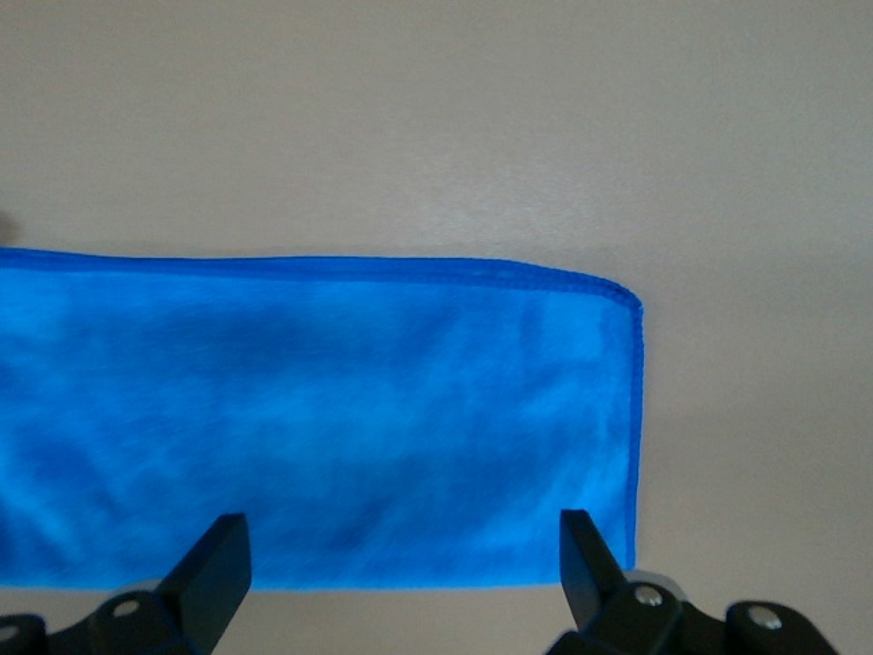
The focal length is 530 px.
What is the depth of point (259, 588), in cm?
23.7
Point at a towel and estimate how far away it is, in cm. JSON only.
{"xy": [401, 416], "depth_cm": 23.5}
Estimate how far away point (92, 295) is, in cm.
21.9
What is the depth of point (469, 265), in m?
0.232
